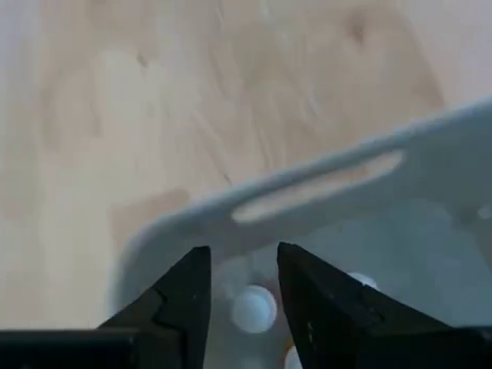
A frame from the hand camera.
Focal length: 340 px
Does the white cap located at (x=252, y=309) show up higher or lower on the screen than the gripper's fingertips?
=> lower
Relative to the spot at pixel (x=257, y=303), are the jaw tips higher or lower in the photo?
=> higher
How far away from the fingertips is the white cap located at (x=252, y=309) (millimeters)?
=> 62 millimeters
